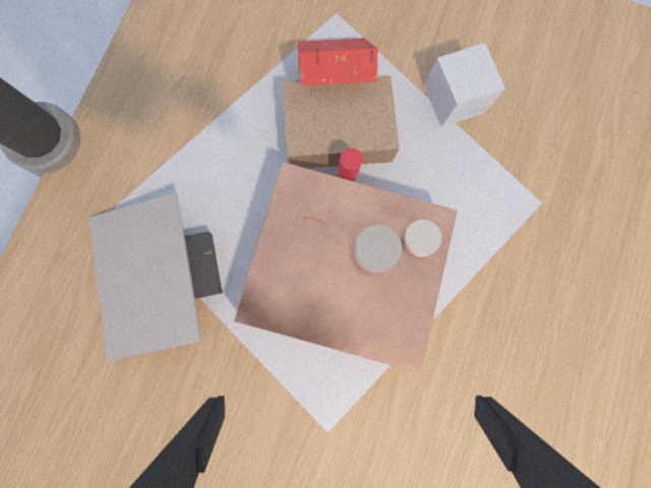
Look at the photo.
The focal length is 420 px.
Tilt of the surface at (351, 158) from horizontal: 0 deg
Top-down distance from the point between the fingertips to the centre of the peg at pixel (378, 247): 0.115 meters
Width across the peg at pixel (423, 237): 0.040 meters
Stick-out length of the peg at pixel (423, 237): 0.011 meters
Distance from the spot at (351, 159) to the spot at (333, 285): 0.141 meters
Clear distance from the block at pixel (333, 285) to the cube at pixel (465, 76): 0.129 meters
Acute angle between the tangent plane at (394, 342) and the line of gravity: 90 deg
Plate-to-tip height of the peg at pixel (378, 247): 0.022 meters
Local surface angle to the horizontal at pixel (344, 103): 0 deg
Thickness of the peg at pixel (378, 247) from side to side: 0.050 meters
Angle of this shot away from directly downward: 10 deg
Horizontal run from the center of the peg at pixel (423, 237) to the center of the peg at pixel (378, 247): 0.053 meters
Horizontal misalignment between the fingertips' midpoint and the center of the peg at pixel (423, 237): 0.158 meters
